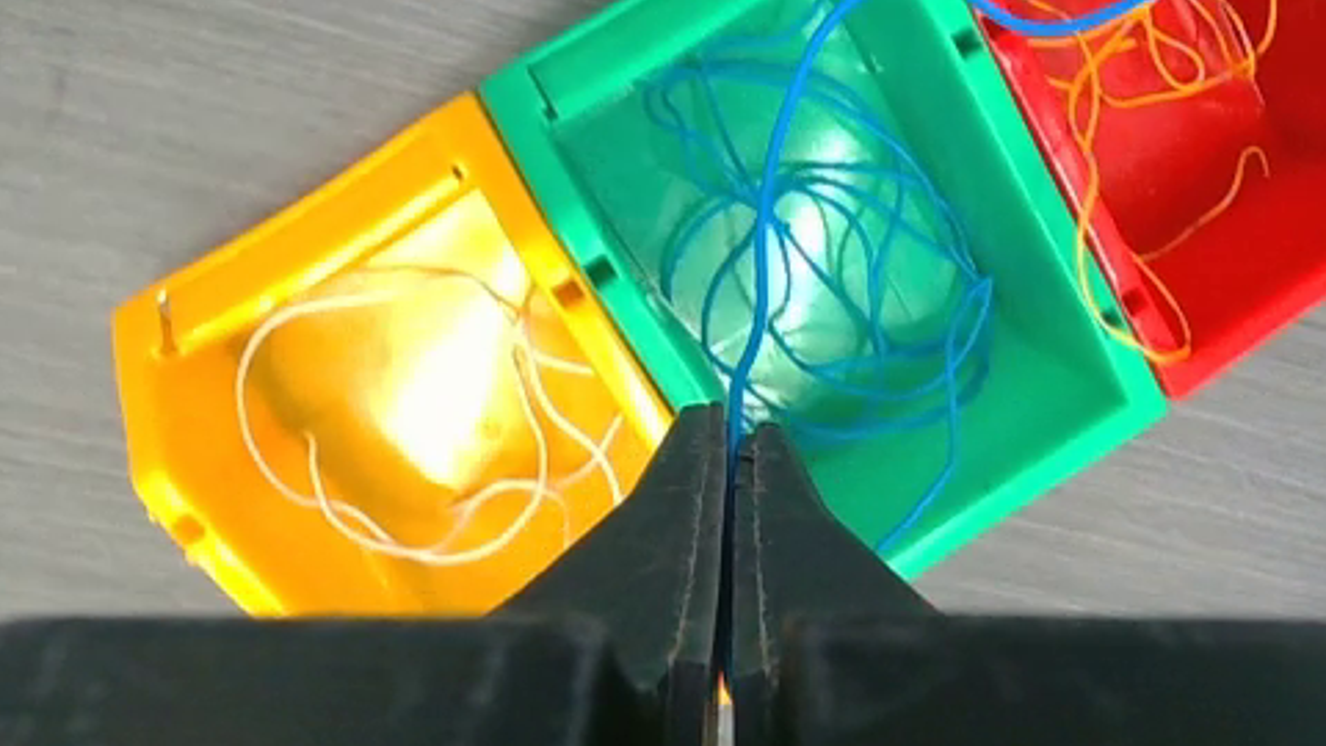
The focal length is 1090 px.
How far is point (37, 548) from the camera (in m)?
0.34
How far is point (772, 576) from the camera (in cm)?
8.9
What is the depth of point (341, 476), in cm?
34.3
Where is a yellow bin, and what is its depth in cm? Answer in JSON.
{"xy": [388, 402], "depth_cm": 34.5}
